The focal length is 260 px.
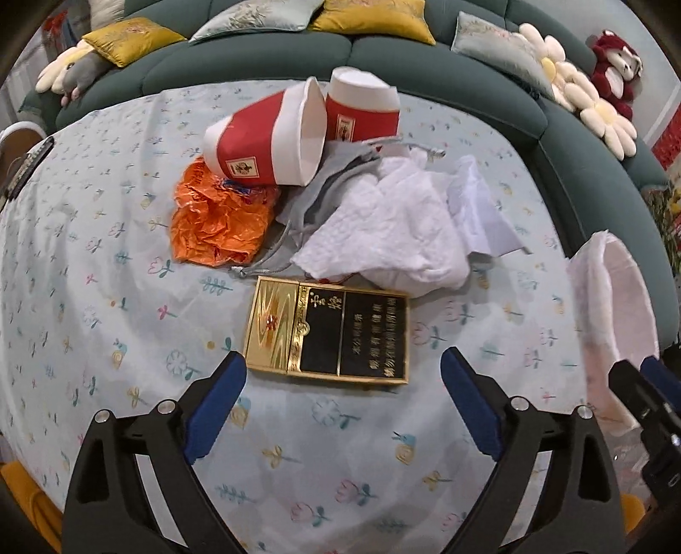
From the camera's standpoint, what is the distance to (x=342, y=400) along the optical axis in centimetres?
13.7

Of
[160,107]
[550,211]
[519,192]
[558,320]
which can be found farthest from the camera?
[550,211]

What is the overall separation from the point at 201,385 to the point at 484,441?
10.2cm

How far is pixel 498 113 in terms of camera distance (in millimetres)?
588

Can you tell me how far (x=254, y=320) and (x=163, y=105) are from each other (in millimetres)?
376

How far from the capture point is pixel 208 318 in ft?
0.490

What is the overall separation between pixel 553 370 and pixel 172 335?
0.940 feet

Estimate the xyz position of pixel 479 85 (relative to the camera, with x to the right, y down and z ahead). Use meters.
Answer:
(0.417, -0.581, 0.552)

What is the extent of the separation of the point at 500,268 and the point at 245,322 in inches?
7.75

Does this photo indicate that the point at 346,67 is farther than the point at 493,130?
Yes

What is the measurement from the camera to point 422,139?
25.6cm

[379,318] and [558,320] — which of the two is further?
[558,320]

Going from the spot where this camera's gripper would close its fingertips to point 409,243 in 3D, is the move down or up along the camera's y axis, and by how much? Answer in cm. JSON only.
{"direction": "up", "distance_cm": 5.1}

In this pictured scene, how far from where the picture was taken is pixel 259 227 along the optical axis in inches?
6.75

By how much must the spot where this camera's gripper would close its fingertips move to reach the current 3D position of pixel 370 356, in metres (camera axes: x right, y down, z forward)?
(0.016, 0.009, 0.009)

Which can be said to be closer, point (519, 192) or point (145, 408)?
point (145, 408)

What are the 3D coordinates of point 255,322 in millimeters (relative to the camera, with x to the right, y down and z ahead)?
(-49, 26, 141)

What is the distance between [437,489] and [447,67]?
91.3 cm

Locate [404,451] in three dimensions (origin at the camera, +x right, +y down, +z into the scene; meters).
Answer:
(0.037, 0.102, 0.126)

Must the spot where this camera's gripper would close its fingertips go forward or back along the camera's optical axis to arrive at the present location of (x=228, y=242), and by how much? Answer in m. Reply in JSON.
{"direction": "forward", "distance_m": 0.037}

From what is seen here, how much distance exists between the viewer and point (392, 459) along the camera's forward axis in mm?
123

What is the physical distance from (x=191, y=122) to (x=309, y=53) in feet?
1.747

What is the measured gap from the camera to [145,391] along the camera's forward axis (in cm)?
12.1

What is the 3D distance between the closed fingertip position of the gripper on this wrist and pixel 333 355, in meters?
0.011

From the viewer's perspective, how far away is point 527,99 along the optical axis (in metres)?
0.571

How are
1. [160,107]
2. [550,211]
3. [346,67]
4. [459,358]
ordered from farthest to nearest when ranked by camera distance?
[550,211]
[346,67]
[160,107]
[459,358]

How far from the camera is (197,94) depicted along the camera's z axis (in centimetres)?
27.8
